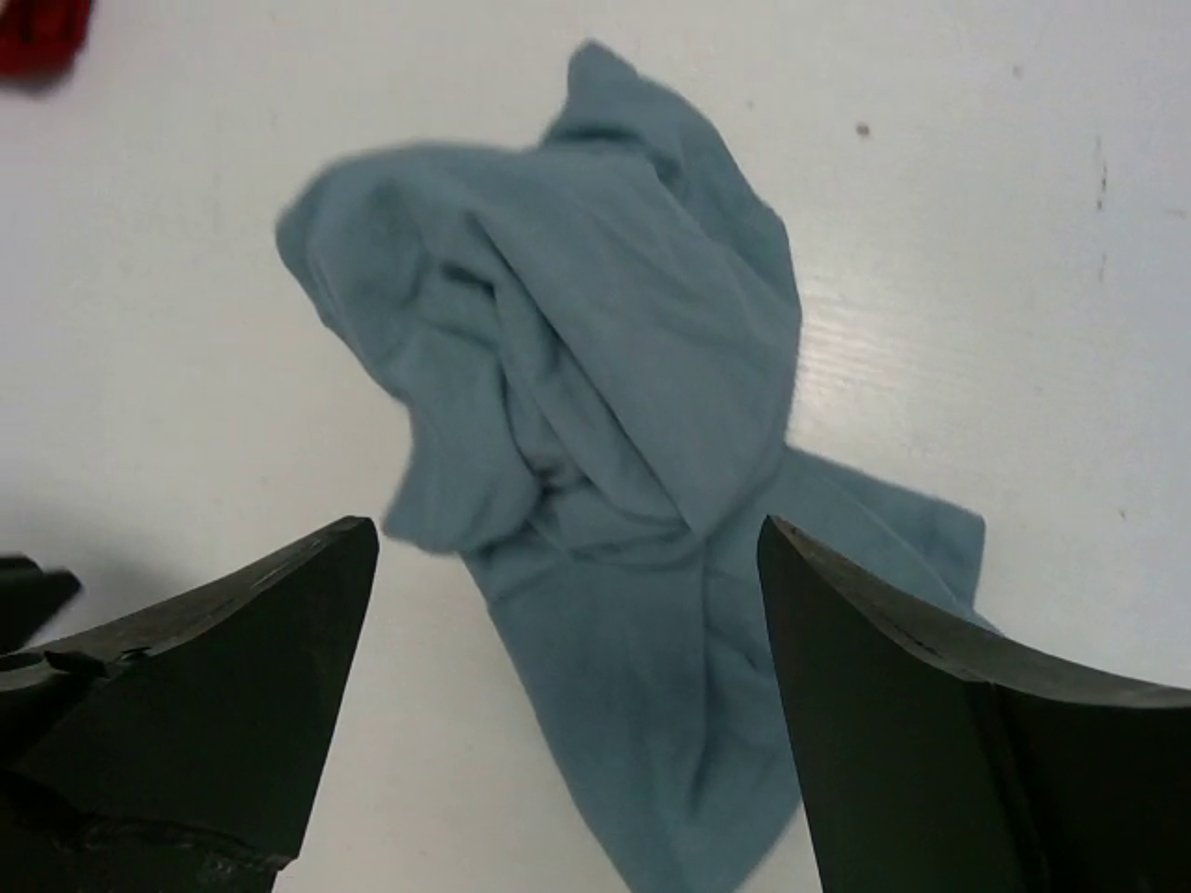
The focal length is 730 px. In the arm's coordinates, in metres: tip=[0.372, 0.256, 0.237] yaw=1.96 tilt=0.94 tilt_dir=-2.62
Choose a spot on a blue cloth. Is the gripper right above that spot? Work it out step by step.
Blue cloth: at (572, 306)
Spot straight below the gripper: (643, 513)
Error right in the picture ≈ -0.021 m
Error up in the picture ≈ 0.075 m
Picture right, in the arm's axes = (cos(yaw), sin(yaw)) = (cos(1.96), sin(1.96)) = (-0.379, 0.925)
Picture up, in the arm's axes = (-sin(yaw), cos(yaw)) = (-0.925, -0.379)
Move = error right × picture right + error up × picture up = -0.021 × (-0.379, 0.925) + 0.075 × (-0.925, -0.379) = (-0.061, -0.048) m
Target = tip + move = (0.372, 0.256) + (-0.061, -0.048) = (0.311, 0.208) m
Distance to move = √((-0.061)² + (-0.048)²) = 0.078 m
Lined up (within 0.02 m)? 0.078 ≥ 0.02, so no
